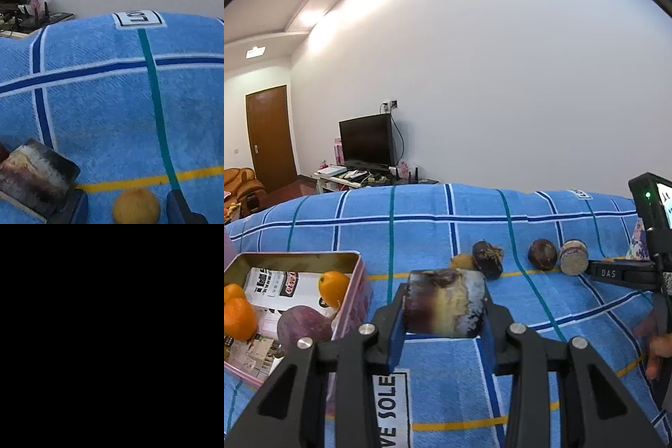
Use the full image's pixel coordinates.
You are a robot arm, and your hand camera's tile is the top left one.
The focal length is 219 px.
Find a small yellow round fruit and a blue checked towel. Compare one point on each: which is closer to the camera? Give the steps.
Small yellow round fruit: pixel (136, 214), depth ≈ 10.5 cm
Blue checked towel: pixel (106, 107), depth ≈ 14.2 cm
Depths: 10.5 < 14.2
Answer: small yellow round fruit
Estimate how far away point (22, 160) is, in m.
0.10
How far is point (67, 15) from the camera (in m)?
1.20
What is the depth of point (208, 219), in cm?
11.9
